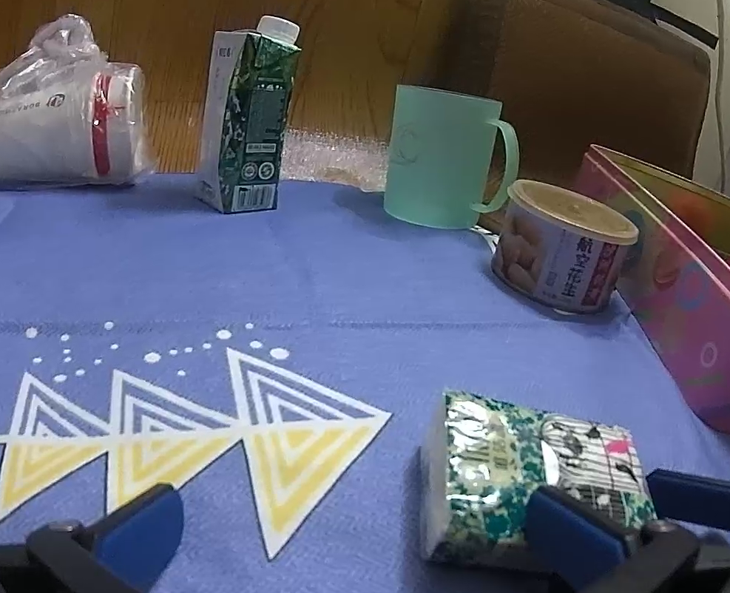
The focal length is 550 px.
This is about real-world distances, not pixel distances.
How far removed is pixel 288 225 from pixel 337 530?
229mm

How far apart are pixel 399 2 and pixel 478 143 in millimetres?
182

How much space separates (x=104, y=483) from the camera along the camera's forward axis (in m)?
0.145

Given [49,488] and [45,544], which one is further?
[49,488]

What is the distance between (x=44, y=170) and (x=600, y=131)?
518mm

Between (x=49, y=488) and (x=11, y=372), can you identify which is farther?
(x=11, y=372)

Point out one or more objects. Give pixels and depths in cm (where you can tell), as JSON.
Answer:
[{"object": "green drink carton", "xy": [249, 122], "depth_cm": 33.6}, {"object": "blue tablecloth", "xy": [216, 299], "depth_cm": 24.8}, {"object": "small green-patterned tissue pack", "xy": [526, 477]}, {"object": "peanut can", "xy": [567, 248], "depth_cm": 30.1}, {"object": "mint mug", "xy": [449, 155], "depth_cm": 38.1}]

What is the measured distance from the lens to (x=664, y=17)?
20.11 inches

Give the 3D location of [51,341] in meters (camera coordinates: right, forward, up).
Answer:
(-0.127, 0.198, -0.015)

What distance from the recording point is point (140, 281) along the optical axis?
25.1 cm

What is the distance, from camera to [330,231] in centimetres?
35.0

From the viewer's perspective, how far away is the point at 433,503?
0.153 m

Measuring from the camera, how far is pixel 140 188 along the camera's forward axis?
36.3 centimetres

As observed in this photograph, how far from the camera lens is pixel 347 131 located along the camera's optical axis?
0.500m

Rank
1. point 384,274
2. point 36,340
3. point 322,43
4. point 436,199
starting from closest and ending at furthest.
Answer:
1. point 36,340
2. point 384,274
3. point 436,199
4. point 322,43

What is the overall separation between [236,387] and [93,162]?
237mm

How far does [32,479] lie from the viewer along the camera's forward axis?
0.454 feet

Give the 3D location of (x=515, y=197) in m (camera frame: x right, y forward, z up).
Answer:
(0.091, 0.322, 0.061)
